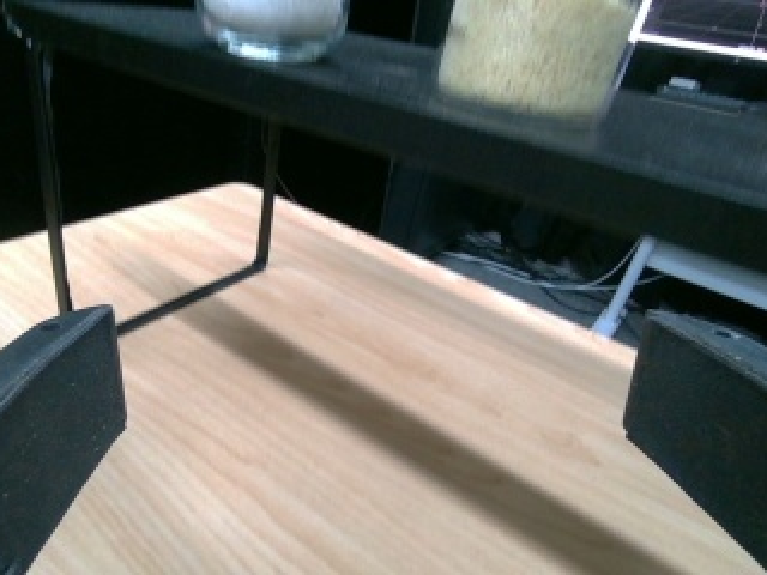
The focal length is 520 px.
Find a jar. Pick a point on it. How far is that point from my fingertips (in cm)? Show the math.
Where the fingertips would meet: pixel (366, 317), depth ~ 11.2 cm
Jar: pixel (272, 29), depth ~ 18.8 cm
Forward = object depth - fingertip depth = 18.8 - 11.2 = 7.6 cm
Right of the fingertips ~ -2.8 cm
Down from the fingertips ~ -10.0 cm
Total distance = sqrt(forward**2 + right**2 + down**2) = sqrt(7.6**2 + (-2.8)**2 + (-10.0)**2) = 12.9 cm
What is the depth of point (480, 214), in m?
2.191
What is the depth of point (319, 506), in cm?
28.2
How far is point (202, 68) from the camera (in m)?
0.195
